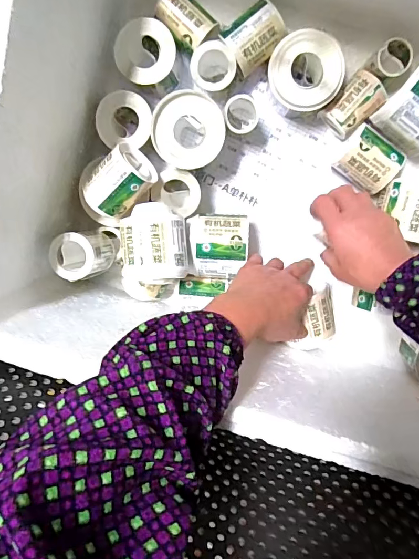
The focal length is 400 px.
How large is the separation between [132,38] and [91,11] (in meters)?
0.046

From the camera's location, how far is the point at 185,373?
281 millimetres

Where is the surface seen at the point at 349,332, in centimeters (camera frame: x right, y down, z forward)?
(20.3, 7.7, 58.7)

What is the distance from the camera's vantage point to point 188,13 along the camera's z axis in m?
0.419

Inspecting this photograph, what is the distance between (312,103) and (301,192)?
10.3cm

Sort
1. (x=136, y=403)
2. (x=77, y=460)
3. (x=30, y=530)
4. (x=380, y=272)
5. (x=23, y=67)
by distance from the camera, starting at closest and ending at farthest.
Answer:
1. (x=30, y=530)
2. (x=77, y=460)
3. (x=136, y=403)
4. (x=23, y=67)
5. (x=380, y=272)

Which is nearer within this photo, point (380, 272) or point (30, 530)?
point (30, 530)

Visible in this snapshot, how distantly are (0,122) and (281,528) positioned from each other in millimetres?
379

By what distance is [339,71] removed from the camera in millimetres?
406

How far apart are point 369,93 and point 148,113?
0.232 m

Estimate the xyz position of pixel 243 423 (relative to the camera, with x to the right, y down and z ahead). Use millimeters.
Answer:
(28, 118, 331)

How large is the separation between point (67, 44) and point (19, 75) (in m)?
0.086

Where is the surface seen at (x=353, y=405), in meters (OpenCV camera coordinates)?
(0.140, 0.123, 0.392)

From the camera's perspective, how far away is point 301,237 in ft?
1.638

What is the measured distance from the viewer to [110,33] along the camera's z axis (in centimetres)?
42.9

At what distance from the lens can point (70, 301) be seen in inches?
17.12

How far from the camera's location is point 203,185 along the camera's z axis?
19.49 inches

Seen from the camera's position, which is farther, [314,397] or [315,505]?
[314,397]

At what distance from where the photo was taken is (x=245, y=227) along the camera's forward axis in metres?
0.439

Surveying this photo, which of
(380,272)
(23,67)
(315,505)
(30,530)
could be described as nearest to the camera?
(30,530)

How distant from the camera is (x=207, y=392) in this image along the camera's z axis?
0.283 m

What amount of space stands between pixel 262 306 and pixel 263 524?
176 mm

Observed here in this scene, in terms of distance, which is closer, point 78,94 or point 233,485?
point 233,485
